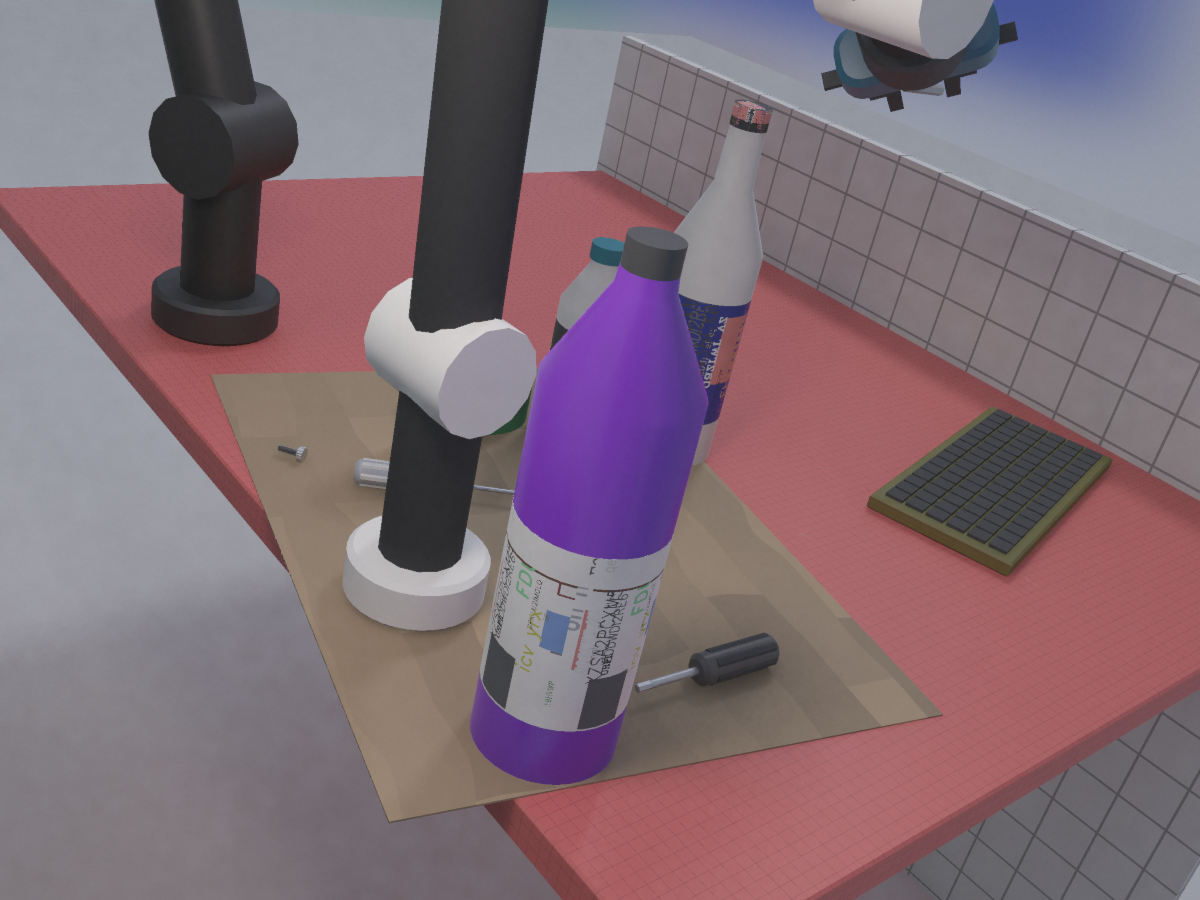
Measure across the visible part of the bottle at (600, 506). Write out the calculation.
Actual size ≈ 8.4 cm
Endpoints: (516, 485), (675, 525)
Apparent size = √((675 − 516)² + (525 − 485)²) = 164 px
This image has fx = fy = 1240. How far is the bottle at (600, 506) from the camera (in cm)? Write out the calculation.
Distance = focal length × actual size / apparent size = 1240 × 8.4 / 164 = 63.5 cm
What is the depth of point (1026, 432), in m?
1.235
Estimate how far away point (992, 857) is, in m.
1.478
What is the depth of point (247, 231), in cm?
107.1
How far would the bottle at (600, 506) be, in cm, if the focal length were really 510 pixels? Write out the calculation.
Distance = focal length × actual size / apparent size = 510 × 8.4 / 164 = 26.1 cm
